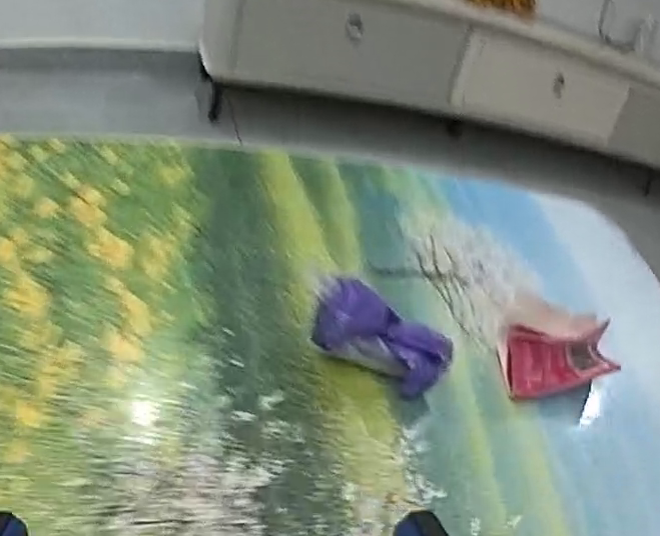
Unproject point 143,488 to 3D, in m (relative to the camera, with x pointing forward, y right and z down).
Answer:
(0.208, -0.067, 0.081)

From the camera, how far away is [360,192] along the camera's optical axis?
1.359 ft

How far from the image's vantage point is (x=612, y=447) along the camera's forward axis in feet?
0.954

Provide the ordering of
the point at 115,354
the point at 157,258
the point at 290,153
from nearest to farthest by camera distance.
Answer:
1. the point at 115,354
2. the point at 157,258
3. the point at 290,153

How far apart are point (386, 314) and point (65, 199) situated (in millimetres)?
197

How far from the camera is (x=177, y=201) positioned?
356 mm

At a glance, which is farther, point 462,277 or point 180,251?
point 462,277

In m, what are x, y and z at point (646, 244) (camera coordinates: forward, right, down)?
(1.673, 0.953, -0.099)

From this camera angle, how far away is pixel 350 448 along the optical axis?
0.248 metres

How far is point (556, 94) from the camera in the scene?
1683mm

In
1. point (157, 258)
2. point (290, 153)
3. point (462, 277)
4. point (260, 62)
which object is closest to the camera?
point (157, 258)

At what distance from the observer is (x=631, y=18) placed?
1865 mm

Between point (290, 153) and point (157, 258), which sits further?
point (290, 153)

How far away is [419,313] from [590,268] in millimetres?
175

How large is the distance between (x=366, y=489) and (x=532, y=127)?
169.9cm

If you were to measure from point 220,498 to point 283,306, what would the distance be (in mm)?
115

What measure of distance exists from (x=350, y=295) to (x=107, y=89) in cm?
150.0

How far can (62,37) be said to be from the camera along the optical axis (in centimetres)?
154.7

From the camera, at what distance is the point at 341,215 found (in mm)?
386

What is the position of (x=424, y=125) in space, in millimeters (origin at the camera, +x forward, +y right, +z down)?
(1817, 292, -431)

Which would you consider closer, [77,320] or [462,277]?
[77,320]

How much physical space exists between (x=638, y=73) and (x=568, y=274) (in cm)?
167.0

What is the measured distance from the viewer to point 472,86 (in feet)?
5.301
